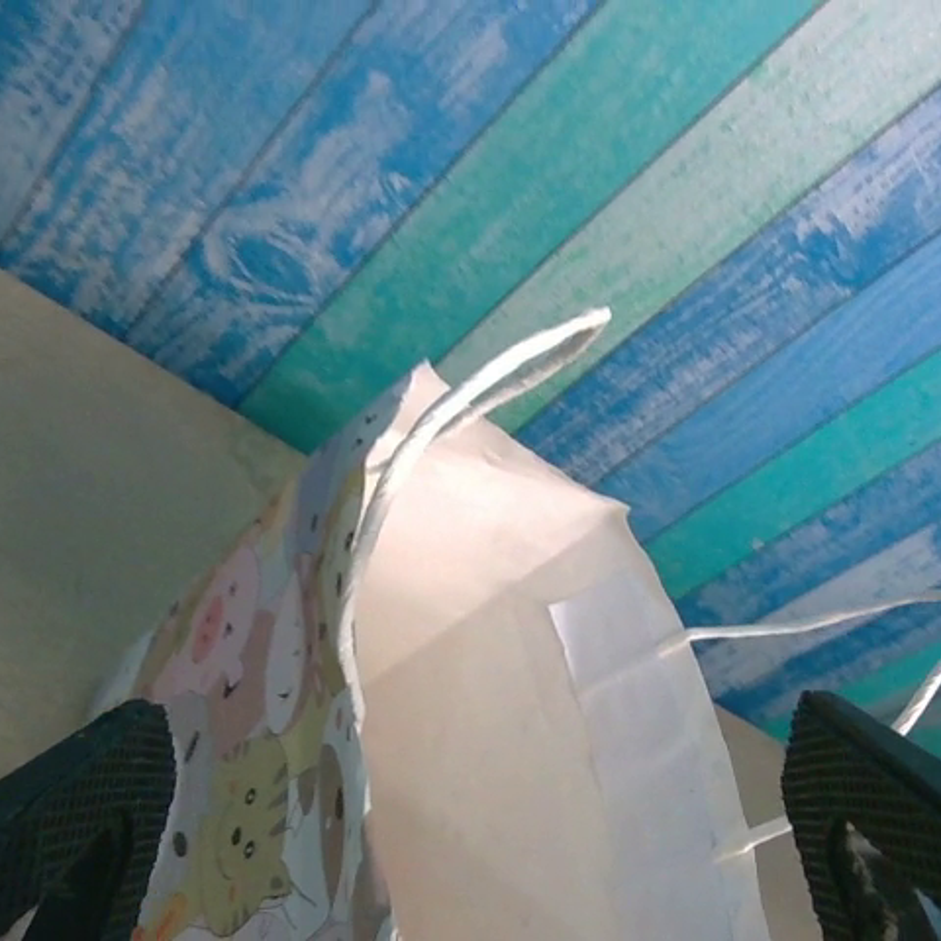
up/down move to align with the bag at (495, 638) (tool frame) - down by 15.1 cm
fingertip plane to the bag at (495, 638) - 20.3 cm
